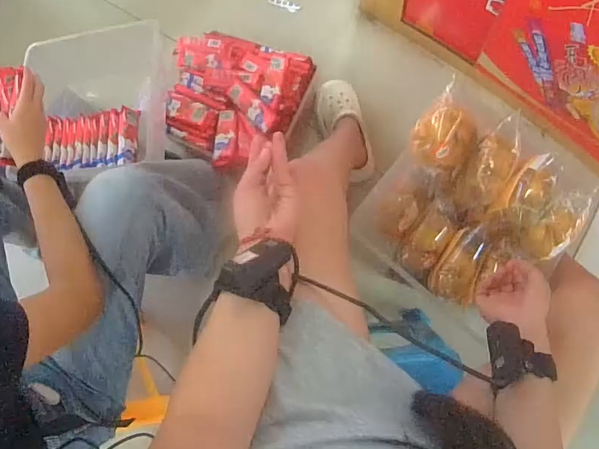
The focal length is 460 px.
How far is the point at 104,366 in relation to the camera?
1.980 ft

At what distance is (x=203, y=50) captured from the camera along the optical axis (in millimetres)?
972

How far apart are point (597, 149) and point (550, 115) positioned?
153 mm

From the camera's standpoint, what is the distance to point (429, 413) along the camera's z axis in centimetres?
41.6

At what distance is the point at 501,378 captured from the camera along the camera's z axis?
1.300 ft

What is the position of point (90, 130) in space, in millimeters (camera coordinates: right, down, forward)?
(-413, -182, 827)

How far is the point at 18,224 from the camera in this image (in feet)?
2.62

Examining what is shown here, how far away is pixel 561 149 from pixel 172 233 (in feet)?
3.23

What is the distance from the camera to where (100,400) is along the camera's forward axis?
0.61m

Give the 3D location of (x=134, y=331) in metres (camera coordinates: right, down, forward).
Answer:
(-0.237, 0.161, 0.631)

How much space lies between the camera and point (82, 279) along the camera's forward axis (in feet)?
1.78

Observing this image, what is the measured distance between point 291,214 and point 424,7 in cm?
76.2

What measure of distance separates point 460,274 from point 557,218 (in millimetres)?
172

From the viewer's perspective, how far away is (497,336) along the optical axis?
1.439 feet

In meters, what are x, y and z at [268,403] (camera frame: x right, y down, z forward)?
(-0.025, 0.173, 0.416)

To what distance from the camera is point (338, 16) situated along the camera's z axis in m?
1.17
